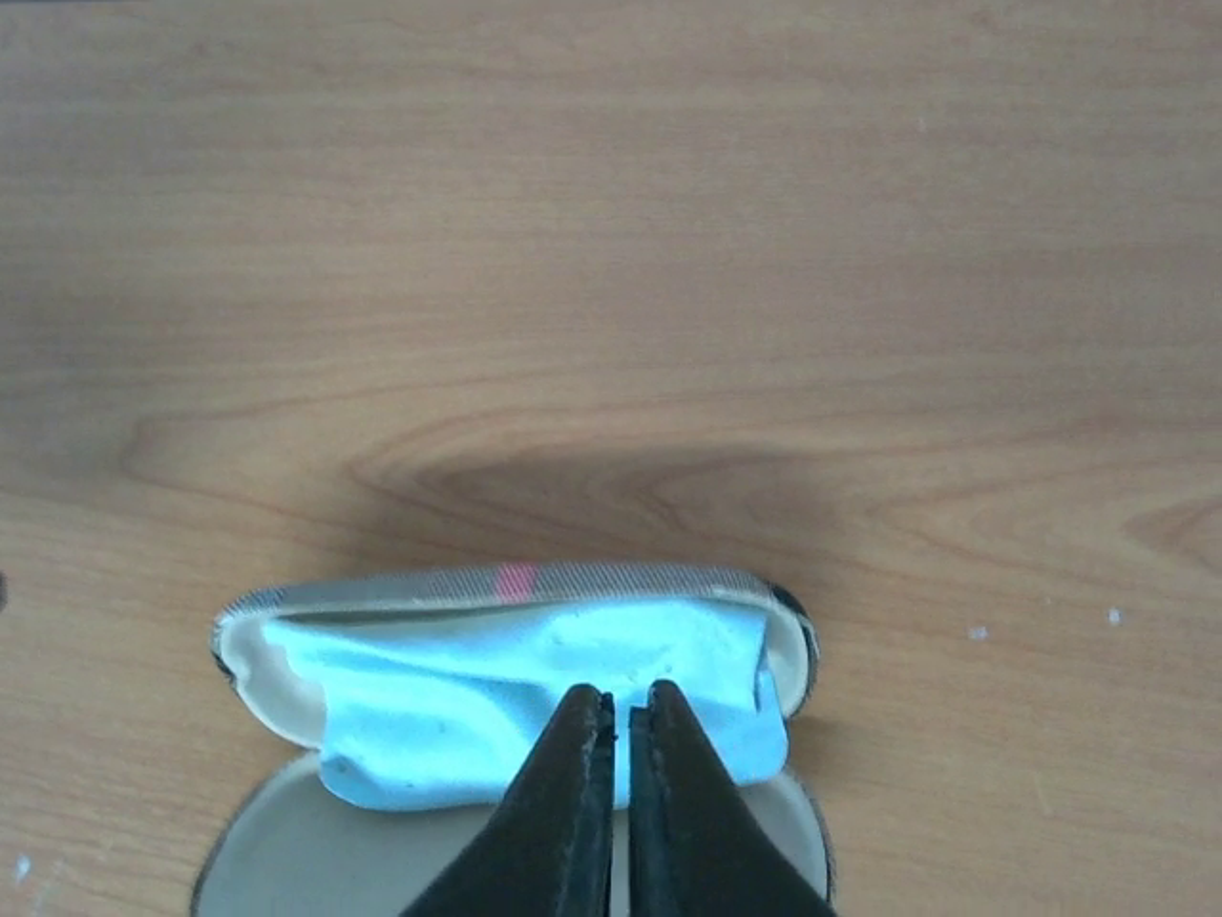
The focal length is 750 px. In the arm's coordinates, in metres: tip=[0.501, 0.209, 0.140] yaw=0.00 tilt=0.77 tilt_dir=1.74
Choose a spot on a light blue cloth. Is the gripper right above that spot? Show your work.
Light blue cloth: pixel (440, 707)
Where the gripper would land: (695, 683)
Error right in the picture ≈ -0.070 m
Error up in the picture ≈ -0.006 m
Picture right, in the arm's axes = (cos(yaw), sin(yaw)) = (cos(0.00), sin(0.00)) = (1.000, 0.000)
Picture up, in the arm's axes = (-sin(yaw), cos(yaw)) = (0.000, 1.000)
Move = error right × picture right + error up × picture up = -0.070 × (1.000, 0.000) + (-0.006) × (0.000, 1.000) = (-0.070, -0.006) m
New position = tip + move = (0.501, 0.209) + (-0.070, -0.006) = (0.431, 0.203) m
Distance to move = √((-0.070)² + (-0.006)²) = 0.070 m
Lined up (within 0.02 m)? 0.070 ≥ 0.02, so no
